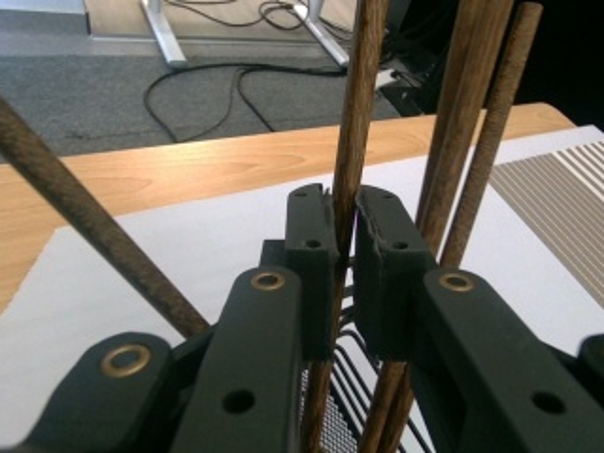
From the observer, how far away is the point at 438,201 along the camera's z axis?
0.112 m

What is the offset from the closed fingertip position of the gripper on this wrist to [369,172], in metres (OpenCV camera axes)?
(0.056, -0.046, 0.275)

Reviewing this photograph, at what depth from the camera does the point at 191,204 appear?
0.989 feet

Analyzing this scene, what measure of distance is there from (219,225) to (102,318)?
0.322ft

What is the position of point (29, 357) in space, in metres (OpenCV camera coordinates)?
(-0.139, 0.067, 0.211)

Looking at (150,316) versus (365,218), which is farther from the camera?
(150,316)

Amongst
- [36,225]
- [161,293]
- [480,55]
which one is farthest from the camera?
[36,225]

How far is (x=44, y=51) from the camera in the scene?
4.428 ft

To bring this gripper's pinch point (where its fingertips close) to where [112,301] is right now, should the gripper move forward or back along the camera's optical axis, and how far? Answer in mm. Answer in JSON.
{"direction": "forward", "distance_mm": 134}

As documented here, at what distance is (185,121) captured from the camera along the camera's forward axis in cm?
132.7

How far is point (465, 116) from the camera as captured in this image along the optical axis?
106mm

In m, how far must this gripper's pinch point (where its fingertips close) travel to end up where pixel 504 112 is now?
0.064

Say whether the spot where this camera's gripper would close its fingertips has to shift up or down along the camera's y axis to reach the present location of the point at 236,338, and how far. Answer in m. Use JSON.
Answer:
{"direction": "down", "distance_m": 0.021}

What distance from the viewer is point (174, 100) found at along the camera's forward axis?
1376mm

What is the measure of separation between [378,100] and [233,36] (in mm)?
676

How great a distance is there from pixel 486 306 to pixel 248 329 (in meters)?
0.039

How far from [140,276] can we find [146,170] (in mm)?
271

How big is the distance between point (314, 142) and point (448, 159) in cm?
31.5

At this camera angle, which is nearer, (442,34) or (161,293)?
(161,293)

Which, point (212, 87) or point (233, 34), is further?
point (233, 34)

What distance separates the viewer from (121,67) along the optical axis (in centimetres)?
141.0

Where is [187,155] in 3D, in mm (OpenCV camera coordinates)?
(-99, -61, 357)

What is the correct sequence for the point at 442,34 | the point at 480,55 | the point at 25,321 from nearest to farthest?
the point at 480,55 < the point at 25,321 < the point at 442,34

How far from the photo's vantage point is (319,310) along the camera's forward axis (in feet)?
0.276

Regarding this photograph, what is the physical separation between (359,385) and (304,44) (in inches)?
73.97

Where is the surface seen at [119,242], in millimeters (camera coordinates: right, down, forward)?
(-37, 3, 85)

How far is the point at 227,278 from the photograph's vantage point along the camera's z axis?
27.2 centimetres
